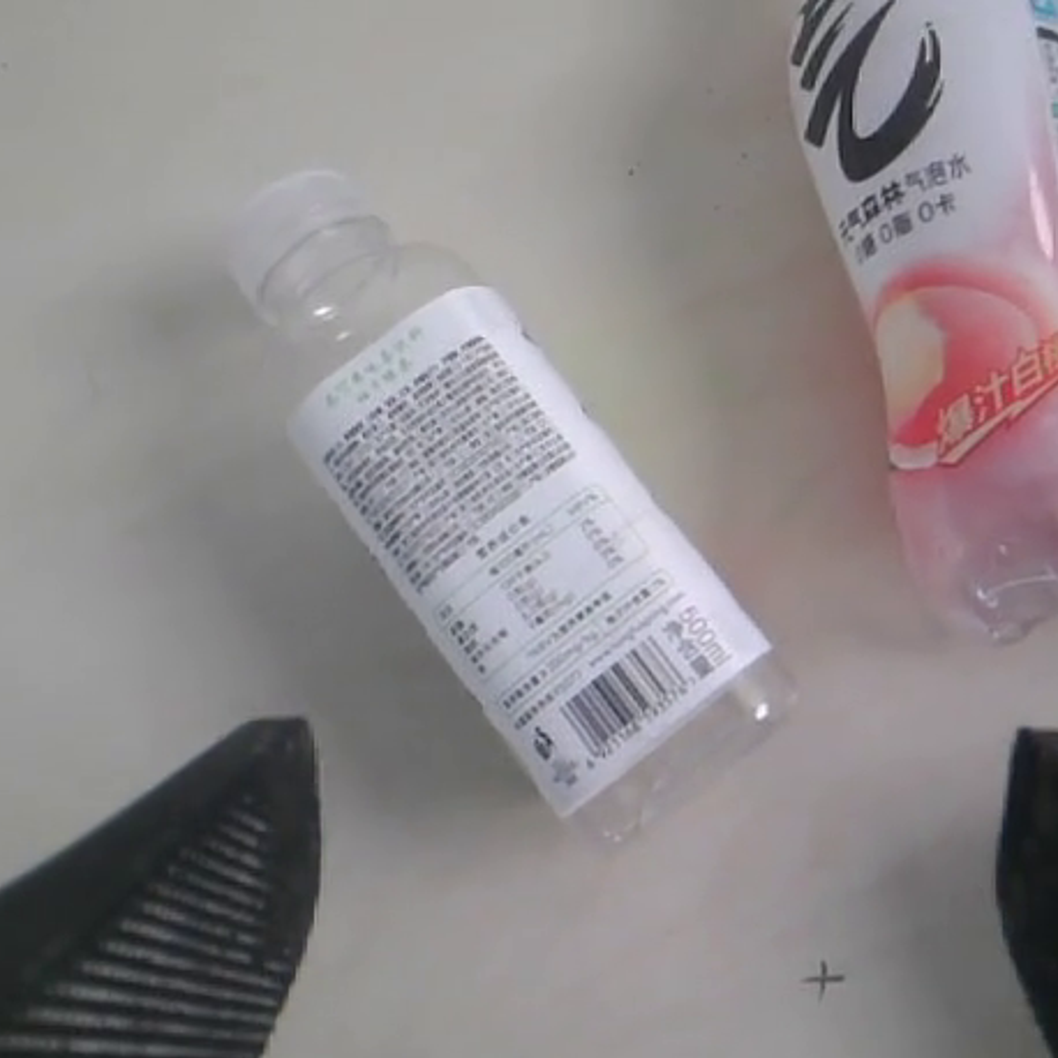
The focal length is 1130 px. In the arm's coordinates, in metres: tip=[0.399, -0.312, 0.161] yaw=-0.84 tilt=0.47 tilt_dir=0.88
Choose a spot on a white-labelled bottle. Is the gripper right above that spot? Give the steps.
White-labelled bottle: pixel (597, 636)
Going straight down, the gripper lands at: (711, 714)
Offset right in the image ~ -0.024 m
Offset up in the image ~ 0.016 m
Image right, in the arm's axes = (cos(yaw), sin(yaw)) = (cos(-0.84), sin(-0.84)) = (0.667, -0.745)
Image up, in the arm's axes = (-sin(yaw), cos(yaw)) = (0.745, 0.667)
Move = offset right * image right + offset up * image up = -0.024 * (0.667, -0.745) + 0.016 * (0.745, 0.667) = (-0.004, 0.029) m
Target = tip + move = (0.399, -0.312) + (-0.004, 0.029) = (0.395, -0.283) m
Length of the move = sqrt((-0.004)**2 + 0.029**2) = 0.029 m
Lined up (within 0.02 m)? 0.029 >= 0.02, so no
